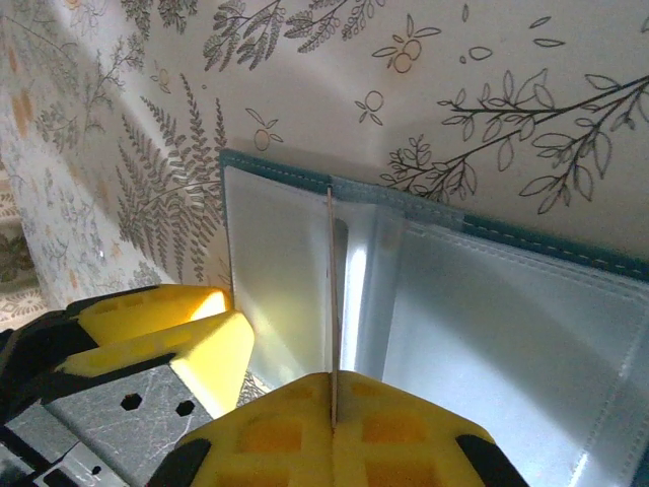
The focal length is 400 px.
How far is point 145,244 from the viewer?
245 mm

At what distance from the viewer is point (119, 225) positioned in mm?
269

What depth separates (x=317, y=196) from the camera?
0.419ft

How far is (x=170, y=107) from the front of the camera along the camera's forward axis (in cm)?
18.6

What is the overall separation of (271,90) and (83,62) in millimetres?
177

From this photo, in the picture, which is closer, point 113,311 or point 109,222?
point 113,311

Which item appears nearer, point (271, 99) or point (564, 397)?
point (564, 397)

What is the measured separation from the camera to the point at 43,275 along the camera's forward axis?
48.8 cm

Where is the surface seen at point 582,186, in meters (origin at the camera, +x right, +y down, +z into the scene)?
(0.054, -0.012, 0.082)

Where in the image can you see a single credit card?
[335,325]

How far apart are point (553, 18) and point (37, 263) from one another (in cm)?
59.0

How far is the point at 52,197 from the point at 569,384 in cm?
42.6

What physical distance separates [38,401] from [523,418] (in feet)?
0.452

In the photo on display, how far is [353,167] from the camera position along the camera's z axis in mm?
122

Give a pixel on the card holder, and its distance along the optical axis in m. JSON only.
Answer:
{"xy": [283, 274], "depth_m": 0.150}

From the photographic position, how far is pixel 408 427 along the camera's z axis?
70 mm

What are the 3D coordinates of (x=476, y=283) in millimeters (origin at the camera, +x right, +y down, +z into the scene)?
(38, 10, 100)

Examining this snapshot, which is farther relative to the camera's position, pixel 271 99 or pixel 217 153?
pixel 217 153

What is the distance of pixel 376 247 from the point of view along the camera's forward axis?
0.114 meters
